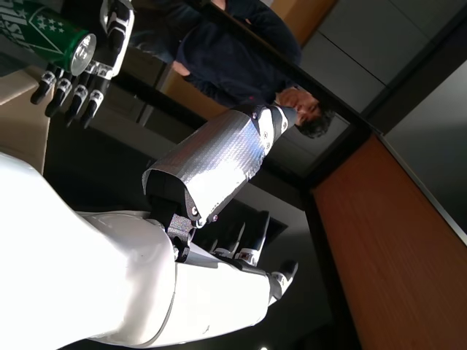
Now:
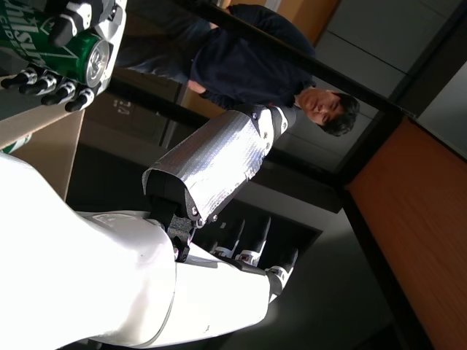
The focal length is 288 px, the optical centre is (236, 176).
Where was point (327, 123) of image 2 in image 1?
[304, 124]
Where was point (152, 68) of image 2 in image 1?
[138, 43]
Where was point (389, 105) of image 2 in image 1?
[360, 120]
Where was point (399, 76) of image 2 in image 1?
[379, 88]
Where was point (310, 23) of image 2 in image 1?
[302, 22]
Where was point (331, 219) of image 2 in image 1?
[297, 215]
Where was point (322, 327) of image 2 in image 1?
[275, 316]
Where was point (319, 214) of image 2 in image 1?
[287, 209]
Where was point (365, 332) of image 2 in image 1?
[314, 324]
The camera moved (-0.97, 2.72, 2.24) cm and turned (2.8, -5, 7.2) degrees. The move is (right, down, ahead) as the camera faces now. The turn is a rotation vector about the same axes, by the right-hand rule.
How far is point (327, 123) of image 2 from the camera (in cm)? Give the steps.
Same point in image 1: (304, 124)
Lens distortion: small
With the camera's turn undone = (304, 124) rotated by (-2.8, 5, -7.2) degrees = (324, 128)
Shift in y = 128 - 123 = 5 px, too small to triangulate
Estimated depth ≈ 124.0 cm
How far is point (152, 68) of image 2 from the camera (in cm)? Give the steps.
Same point in image 1: (138, 43)
Lens distortion: small
With the camera's turn undone = (138, 43) rotated by (-2.8, 5, -7.2) degrees = (153, 74)
Shift in y = 74 - 68 = 6 px, too small to triangulate
Estimated depth ≈ 138.0 cm
